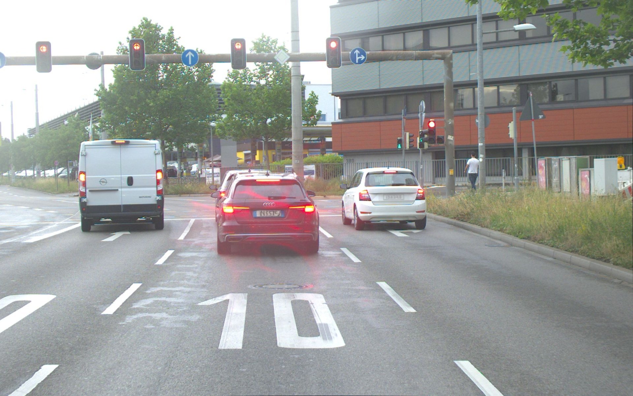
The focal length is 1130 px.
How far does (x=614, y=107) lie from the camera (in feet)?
210

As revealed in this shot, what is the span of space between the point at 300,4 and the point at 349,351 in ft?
147

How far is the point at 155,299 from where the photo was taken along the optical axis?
1284cm

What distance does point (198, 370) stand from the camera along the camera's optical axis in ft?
28.0

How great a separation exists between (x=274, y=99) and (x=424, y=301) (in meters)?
51.6

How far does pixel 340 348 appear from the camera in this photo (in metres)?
9.61

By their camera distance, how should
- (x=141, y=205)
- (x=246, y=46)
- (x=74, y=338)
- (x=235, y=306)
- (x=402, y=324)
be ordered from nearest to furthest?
(x=74, y=338) < (x=402, y=324) < (x=235, y=306) < (x=141, y=205) < (x=246, y=46)

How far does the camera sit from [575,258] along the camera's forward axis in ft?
58.5

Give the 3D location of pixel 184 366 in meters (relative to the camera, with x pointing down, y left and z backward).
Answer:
(1.33, 1.01, -8.78)

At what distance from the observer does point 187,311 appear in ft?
39.3

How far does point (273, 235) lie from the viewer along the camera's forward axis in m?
19.0

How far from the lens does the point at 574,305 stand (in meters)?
12.6

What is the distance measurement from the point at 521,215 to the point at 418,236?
8.68ft

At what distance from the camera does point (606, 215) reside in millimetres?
20038

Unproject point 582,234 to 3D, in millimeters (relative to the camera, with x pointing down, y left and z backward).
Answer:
(675, -4527, -19110)

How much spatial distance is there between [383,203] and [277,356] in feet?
55.1

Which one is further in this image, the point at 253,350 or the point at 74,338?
the point at 74,338

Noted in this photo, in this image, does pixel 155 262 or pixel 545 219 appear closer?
pixel 155 262

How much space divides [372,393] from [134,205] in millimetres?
20240

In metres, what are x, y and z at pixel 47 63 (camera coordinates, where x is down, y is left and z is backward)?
(-4.37, 8.97, -38.03)

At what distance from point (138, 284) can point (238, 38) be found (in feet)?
81.8

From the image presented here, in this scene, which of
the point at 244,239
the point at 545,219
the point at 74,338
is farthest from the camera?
the point at 545,219

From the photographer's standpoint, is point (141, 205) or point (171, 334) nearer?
point (171, 334)
